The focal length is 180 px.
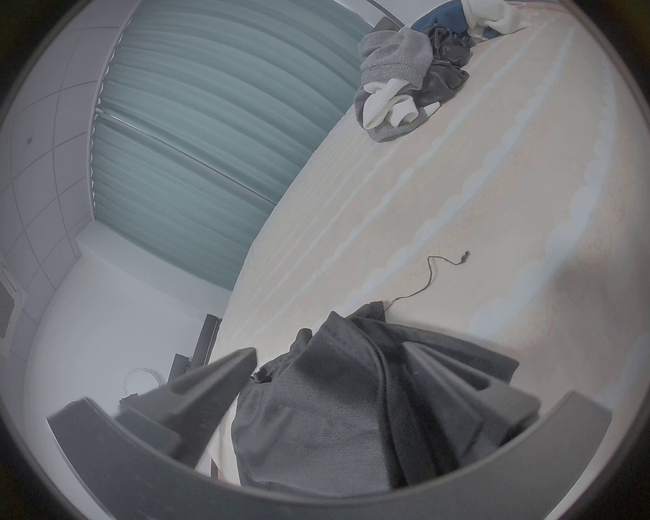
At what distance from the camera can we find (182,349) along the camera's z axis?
171.6 centimetres

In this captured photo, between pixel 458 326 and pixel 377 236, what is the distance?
11.2cm

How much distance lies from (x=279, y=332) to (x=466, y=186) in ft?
0.948

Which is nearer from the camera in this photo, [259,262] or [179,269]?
[259,262]

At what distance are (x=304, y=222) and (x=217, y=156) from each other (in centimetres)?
145.7

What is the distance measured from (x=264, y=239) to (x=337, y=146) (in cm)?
56.2

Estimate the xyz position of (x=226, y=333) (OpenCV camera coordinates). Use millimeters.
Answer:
(-427, 320, 670)

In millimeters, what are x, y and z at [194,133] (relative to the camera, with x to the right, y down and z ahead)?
(-1106, -1075, 1064)

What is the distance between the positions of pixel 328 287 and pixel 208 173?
5.763 ft

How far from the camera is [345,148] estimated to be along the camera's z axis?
430mm

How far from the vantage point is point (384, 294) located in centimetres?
13.6

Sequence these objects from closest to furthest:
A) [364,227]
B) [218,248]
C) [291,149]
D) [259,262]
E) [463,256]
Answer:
[463,256] → [364,227] → [259,262] → [291,149] → [218,248]

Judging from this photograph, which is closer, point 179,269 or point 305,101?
point 305,101

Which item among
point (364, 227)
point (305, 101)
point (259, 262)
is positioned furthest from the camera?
point (305, 101)

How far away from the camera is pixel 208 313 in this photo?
2.047 meters

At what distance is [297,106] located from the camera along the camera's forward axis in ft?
3.453

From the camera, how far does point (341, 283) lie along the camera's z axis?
0.611ft

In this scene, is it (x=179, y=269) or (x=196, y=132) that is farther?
(x=179, y=269)

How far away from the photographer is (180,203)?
4.809 ft

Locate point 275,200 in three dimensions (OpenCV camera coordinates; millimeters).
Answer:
(-462, -556, 1559)

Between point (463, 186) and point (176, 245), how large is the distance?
2588mm

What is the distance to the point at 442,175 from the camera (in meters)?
0.130

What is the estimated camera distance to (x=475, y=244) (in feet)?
0.293
